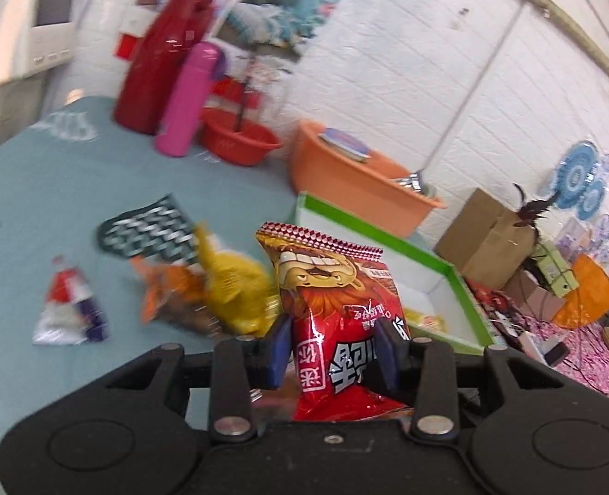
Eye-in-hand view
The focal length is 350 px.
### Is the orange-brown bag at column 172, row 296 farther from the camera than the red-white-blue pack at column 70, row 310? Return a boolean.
True

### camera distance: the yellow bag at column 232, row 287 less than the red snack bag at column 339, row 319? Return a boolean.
False

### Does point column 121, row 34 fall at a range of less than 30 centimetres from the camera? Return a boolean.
False

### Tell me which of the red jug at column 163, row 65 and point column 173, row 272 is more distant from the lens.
red jug at column 163, row 65

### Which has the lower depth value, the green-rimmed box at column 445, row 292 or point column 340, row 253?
point column 340, row 253

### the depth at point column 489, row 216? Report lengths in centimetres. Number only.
89.0

